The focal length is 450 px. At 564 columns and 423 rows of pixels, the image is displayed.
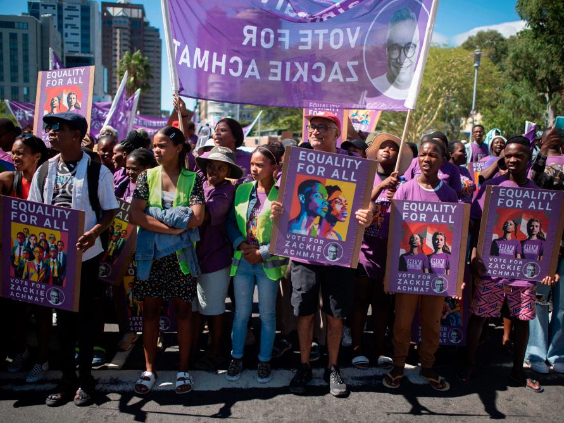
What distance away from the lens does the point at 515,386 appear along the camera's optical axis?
405 centimetres

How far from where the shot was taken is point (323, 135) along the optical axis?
153 inches

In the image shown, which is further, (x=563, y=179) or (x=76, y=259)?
(x=563, y=179)

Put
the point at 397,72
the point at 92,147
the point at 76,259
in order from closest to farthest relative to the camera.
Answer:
the point at 76,259
the point at 397,72
the point at 92,147

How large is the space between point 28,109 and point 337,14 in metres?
11.7

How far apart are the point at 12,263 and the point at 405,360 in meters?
3.62

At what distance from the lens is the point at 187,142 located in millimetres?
4054

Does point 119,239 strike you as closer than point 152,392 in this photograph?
No

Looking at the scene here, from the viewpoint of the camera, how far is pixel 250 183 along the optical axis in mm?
4058

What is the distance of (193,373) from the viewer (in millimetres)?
4160

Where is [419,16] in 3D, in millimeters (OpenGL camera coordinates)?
(1254, 1775, -4079)

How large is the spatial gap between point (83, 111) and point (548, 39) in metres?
25.5

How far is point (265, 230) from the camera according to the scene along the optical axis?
3976mm

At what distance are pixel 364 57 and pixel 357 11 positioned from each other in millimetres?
426

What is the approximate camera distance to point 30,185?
3.86 meters

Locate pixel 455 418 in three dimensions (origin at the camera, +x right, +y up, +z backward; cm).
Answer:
(136, -162, -351)

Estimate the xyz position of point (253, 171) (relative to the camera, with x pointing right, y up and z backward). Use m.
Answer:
(-0.25, 0.35, -3.99)

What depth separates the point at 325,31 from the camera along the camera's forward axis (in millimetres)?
4328

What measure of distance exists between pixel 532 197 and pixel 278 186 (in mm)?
2228

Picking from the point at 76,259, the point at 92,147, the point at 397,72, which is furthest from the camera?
the point at 92,147

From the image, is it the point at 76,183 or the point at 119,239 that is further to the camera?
the point at 119,239

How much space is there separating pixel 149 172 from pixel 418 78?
2.52 metres

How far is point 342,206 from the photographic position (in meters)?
3.70
